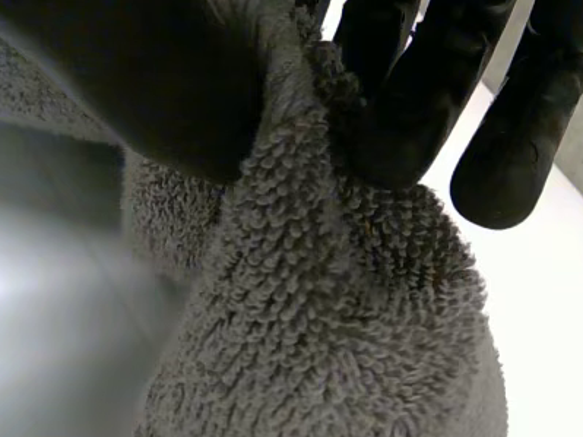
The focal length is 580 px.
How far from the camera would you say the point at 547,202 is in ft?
1.787

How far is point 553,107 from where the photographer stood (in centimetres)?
11.2

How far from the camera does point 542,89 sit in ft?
0.369

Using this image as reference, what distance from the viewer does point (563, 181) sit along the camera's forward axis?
1.940 feet

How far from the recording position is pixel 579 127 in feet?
1.954

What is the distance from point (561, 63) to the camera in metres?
0.113
